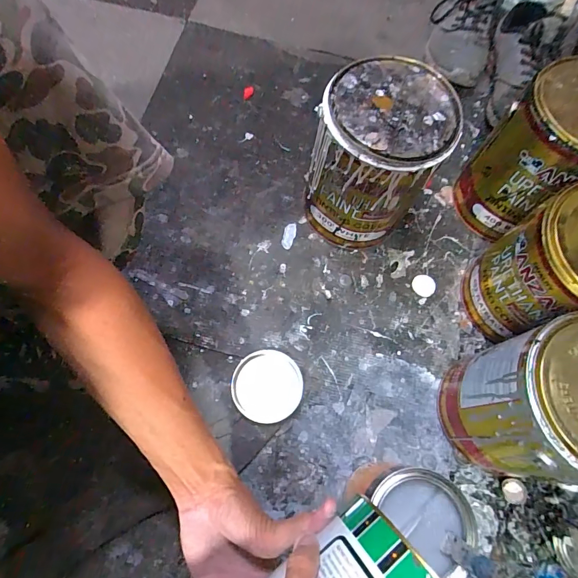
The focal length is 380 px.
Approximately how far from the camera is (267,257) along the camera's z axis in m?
0.598

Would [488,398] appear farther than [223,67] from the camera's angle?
No

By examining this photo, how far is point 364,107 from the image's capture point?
436 mm

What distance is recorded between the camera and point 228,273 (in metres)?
0.582

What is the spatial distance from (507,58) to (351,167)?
47.5 centimetres

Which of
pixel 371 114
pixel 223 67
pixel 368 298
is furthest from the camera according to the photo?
pixel 223 67

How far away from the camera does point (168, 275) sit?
574mm

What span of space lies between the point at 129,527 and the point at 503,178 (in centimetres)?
67.0

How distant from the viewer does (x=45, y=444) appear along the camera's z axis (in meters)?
0.465

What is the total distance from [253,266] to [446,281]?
1.017ft

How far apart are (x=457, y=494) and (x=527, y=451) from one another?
0.081 metres

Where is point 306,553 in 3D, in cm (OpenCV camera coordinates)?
(1.2, 17.9, 25.8)

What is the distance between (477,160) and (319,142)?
11.07 inches

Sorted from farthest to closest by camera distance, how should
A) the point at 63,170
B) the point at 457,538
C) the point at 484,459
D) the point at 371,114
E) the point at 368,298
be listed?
the point at 368,298 → the point at 484,459 → the point at 371,114 → the point at 457,538 → the point at 63,170

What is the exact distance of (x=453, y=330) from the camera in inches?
23.27

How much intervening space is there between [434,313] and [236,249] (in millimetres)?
327

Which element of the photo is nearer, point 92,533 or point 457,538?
point 457,538

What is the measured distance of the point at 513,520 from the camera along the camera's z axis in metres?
0.498

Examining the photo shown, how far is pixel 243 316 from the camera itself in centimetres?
56.2

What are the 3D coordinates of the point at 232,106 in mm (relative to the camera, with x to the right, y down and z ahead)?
(-104, -336, 702)

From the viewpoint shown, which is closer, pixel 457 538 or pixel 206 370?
pixel 457 538

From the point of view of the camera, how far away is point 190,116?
27.05 inches

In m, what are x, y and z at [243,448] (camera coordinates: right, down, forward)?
(-0.059, 0.209, 0.500)
